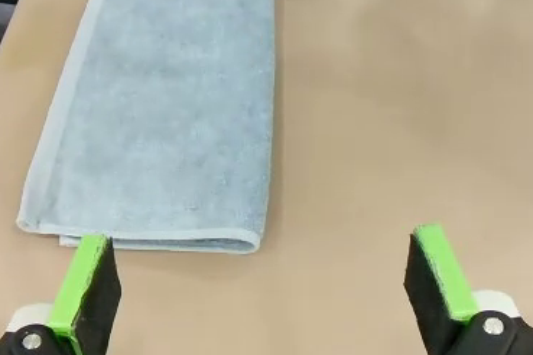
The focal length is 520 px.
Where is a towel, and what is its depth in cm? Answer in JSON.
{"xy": [155, 149], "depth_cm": 40.9}
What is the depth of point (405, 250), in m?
0.378
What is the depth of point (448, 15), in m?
0.527
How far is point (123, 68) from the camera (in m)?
0.453
